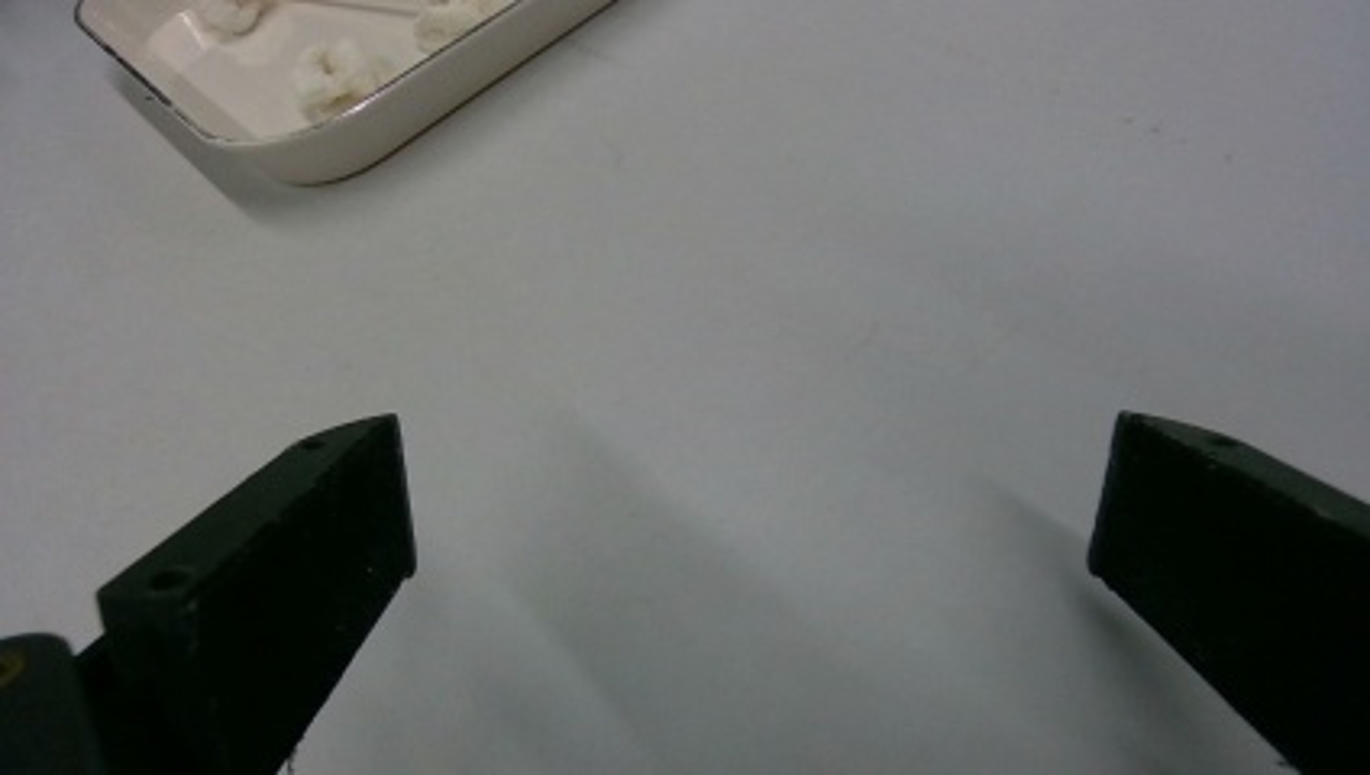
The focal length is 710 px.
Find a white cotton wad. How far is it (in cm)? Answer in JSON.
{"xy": [334, 75], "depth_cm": 18.9}
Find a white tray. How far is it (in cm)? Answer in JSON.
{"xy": [214, 75], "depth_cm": 21.6}
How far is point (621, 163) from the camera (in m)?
0.167
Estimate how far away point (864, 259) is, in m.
0.140
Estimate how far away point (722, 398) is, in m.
0.127
